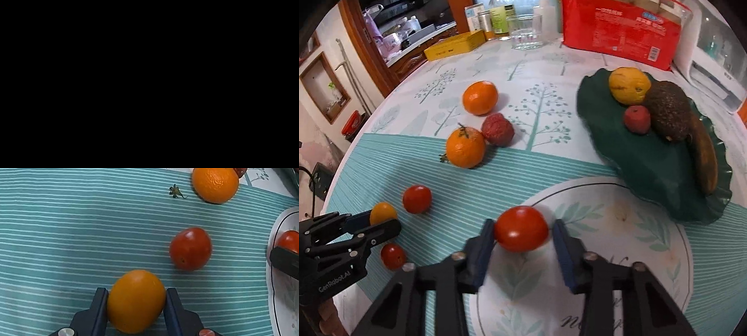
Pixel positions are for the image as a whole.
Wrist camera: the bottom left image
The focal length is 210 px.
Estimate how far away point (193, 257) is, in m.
0.125
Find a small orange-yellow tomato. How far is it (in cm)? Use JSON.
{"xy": [135, 301], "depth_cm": 10.0}
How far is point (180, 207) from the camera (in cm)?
16.4
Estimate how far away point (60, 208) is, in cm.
15.1
